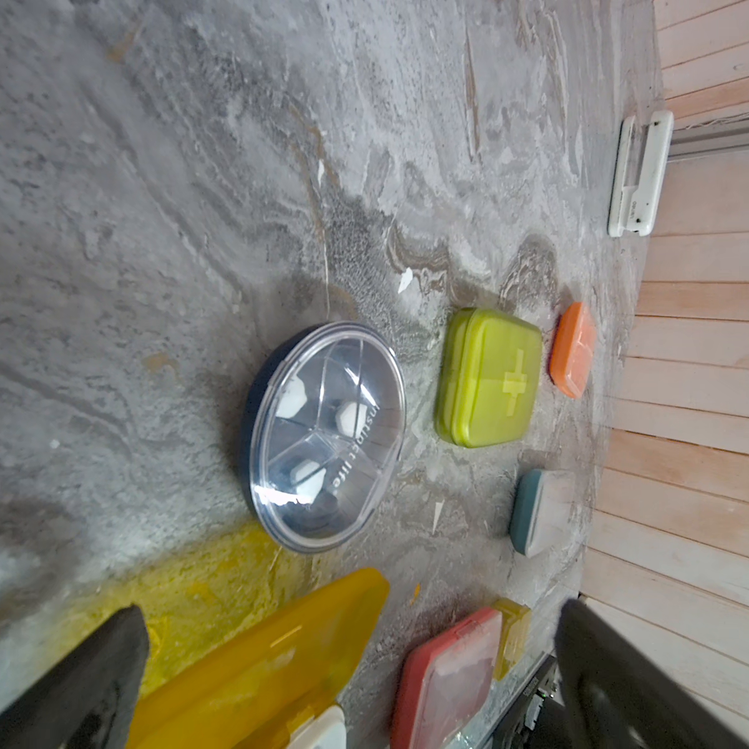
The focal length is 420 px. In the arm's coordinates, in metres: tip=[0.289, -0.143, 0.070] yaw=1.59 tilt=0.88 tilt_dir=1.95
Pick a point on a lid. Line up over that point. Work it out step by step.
Lid: pixel (265, 667)
Spot straight below the gripper: (213, 531)
Gap right in the picture ≈ 0.013 m
Gap up in the picture ≈ -0.053 m
Picture right, in the arm's axes = (cos(yaw), sin(yaw)) = (cos(1.59), sin(1.59)) = (-0.019, 1.000)
Picture up, in the arm's axes = (-sin(yaw), cos(yaw)) = (-1.000, -0.019)
Move = gap right × picture right + gap up × picture up = 0.013 × (-0.019, 1.000) + (-0.053) × (-1.000, -0.019) = (0.053, 0.014) m
New position = tip + move = (0.289, -0.143) + (0.053, 0.014) = (0.342, -0.129) m
Distance to move = √(0.053² + 0.014²) = 0.055 m
Already lined up (within 0.02 m)? 0.055 ≥ 0.02, so no
